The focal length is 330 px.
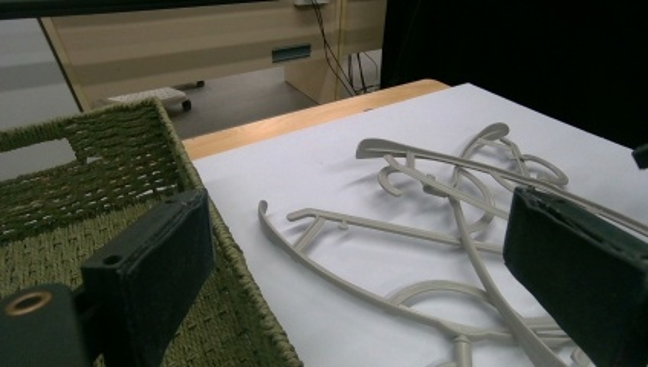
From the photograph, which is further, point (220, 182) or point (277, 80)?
point (277, 80)

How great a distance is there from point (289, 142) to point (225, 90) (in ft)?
5.852

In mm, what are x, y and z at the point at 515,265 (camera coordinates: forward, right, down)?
(90, 52, 22)

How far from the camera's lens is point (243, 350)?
24.8 cm

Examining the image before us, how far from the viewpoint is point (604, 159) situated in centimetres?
49.4

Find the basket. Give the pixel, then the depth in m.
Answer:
(115, 167), 0.346 m

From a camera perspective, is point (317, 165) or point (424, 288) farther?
point (317, 165)

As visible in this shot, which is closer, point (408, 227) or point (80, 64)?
point (408, 227)

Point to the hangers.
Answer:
[459, 173]

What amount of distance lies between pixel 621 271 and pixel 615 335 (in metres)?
0.013

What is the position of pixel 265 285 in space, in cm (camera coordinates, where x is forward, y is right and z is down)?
(30.4, -5.4, 9.3)

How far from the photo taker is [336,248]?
0.342m

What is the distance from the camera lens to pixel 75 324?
0.052 meters

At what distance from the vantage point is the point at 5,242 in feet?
1.039

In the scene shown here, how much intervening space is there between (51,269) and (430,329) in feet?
1.116

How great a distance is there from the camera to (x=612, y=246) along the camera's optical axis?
0.212 feet

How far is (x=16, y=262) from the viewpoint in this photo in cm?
30.3

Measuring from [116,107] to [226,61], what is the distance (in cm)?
126.1

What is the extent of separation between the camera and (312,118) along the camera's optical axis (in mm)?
602
